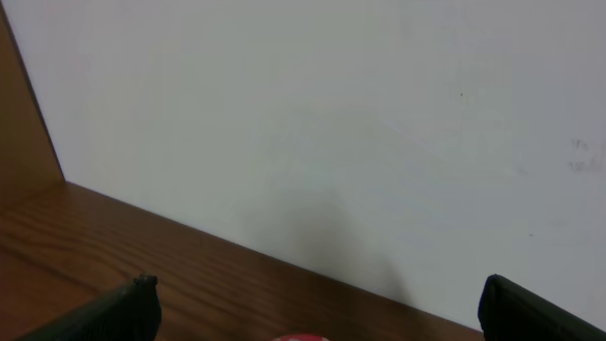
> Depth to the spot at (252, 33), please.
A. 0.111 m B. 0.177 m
B
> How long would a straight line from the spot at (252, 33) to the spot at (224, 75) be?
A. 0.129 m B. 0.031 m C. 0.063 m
B
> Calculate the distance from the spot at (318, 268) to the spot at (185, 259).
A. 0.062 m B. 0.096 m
B
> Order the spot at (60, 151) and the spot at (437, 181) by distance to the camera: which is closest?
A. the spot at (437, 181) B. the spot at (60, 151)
A
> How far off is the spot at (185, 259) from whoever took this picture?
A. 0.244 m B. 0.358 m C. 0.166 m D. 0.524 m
A
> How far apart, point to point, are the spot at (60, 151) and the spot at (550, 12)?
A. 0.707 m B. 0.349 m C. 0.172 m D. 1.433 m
B
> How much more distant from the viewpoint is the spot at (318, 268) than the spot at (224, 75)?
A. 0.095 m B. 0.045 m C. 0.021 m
B
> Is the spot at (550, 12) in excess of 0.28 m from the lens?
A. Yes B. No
B
